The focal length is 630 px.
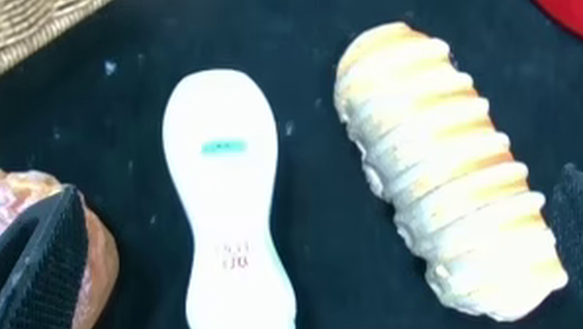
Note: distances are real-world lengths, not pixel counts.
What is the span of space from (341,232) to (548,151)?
12.0 centimetres

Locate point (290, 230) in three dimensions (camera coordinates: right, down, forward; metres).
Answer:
(-0.001, 0.030, 0.285)

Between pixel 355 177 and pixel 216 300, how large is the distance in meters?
0.101

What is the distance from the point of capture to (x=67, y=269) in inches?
4.32

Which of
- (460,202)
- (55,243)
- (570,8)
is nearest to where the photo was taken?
(55,243)

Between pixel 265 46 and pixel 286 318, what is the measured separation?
149 mm

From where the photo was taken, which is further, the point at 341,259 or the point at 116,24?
the point at 116,24

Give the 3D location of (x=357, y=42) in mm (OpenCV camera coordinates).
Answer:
(30, -57, 305)

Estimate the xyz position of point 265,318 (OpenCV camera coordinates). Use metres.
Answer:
(-0.010, 0.058, 0.234)

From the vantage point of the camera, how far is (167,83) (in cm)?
30.9

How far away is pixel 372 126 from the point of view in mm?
288

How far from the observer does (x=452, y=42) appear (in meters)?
0.348

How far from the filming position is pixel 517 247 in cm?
26.1

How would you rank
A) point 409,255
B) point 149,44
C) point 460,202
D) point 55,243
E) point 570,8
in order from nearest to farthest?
point 55,243 → point 460,202 → point 409,255 → point 149,44 → point 570,8

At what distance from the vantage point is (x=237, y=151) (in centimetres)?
26.1

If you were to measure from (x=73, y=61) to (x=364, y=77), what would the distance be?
0.458 ft

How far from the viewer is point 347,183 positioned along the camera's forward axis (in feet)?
0.983

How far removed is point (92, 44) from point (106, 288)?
0.430 ft

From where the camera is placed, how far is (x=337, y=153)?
306mm

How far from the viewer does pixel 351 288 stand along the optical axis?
0.906 ft

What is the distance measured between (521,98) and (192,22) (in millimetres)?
175

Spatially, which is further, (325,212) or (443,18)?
(443,18)

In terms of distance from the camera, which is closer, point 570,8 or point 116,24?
point 116,24
